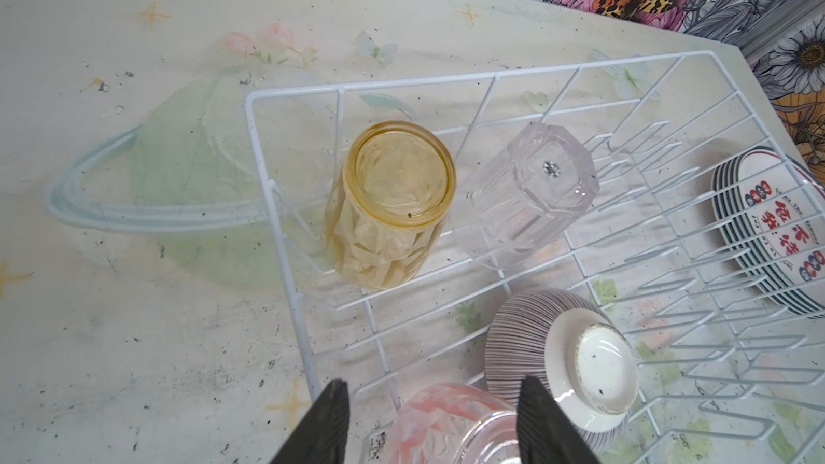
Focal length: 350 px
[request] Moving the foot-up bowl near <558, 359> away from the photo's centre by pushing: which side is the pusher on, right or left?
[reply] Left
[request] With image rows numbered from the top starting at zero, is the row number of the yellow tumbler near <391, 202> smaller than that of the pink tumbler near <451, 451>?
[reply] Yes
